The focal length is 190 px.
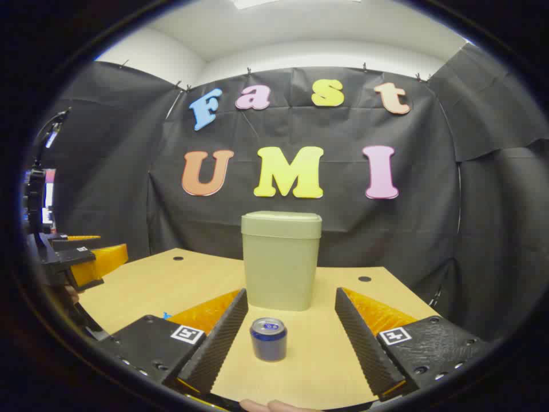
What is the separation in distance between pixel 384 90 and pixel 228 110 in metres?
0.98

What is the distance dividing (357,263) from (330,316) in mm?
478

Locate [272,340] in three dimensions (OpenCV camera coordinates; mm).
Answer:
(-11, 234, 209)

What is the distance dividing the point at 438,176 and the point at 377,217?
0.44 meters

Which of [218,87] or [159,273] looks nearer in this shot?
[159,273]

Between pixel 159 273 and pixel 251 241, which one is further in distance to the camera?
pixel 159 273

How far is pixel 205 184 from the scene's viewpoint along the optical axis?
0.97m

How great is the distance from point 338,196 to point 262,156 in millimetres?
469

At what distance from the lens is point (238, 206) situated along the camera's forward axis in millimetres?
943

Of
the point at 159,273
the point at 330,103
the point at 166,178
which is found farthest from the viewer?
the point at 166,178

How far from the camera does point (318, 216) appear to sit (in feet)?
1.76

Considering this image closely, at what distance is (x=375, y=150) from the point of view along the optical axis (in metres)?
0.77

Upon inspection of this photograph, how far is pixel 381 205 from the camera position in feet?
2.47

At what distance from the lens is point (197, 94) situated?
1038mm

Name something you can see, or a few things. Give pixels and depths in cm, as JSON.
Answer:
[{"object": "desktop", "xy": [167, 286], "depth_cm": 51.0}, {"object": "garbage bin", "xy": [281, 260], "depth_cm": 43.0}, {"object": "lid", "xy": [281, 217], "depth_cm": 42.9}, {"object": "pop can", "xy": [269, 339], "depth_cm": 20.9}]

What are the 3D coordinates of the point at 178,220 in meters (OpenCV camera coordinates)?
(-0.576, 0.088, 0.973)

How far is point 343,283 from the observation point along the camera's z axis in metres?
0.61

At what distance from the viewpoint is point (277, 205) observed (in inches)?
36.39
